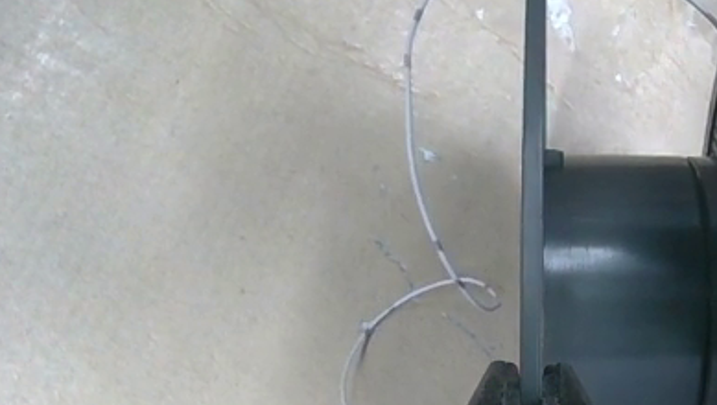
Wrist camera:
sensor-to-point at x=279, y=201 distance (millimetres) ... 310
the point at x=456, y=80 depth (millimetres) ... 327
Distance (the point at x=105, y=256, the point at x=279, y=236) (millimetres) ... 58
